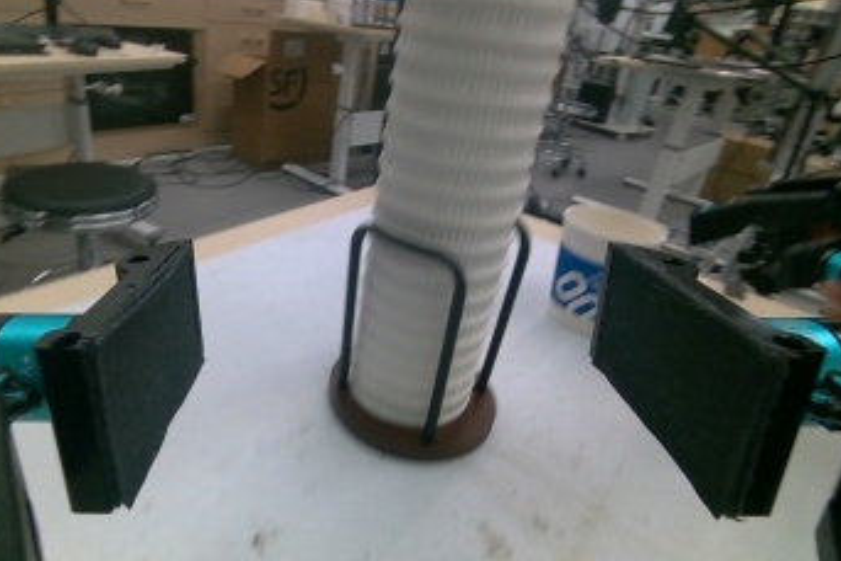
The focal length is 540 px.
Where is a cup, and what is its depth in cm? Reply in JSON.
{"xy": [596, 225], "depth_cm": 42.5}
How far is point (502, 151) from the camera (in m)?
0.243
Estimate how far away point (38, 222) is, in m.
1.066
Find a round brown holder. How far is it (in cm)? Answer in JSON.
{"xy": [431, 444], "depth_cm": 30.3}
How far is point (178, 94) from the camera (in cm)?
272.2
